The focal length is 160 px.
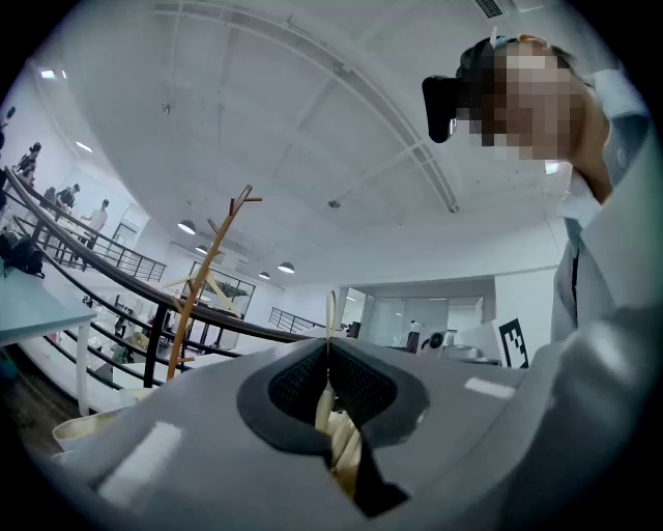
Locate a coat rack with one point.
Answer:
(210,264)

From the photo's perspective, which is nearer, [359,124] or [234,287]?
[359,124]

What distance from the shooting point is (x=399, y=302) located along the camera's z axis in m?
4.60

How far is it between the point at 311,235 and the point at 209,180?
3.34 metres

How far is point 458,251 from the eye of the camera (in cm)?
229.9

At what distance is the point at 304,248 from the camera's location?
5.48m

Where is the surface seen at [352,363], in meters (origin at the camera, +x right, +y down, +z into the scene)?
(0.013, 0.054, 0.074)

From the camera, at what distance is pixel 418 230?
3.02 metres

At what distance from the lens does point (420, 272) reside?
2803 millimetres

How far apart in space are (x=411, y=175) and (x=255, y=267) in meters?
6.66

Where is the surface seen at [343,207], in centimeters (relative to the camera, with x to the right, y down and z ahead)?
(33.9, -125.5, 345.3)

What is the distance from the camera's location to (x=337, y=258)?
472.5 centimetres

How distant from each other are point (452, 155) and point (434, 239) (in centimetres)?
159.4

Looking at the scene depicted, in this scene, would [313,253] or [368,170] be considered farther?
[313,253]

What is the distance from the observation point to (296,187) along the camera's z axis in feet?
10.46

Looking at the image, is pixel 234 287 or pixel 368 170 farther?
pixel 234 287

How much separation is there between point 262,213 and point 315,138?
9.300 ft

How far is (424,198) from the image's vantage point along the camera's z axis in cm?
251.9
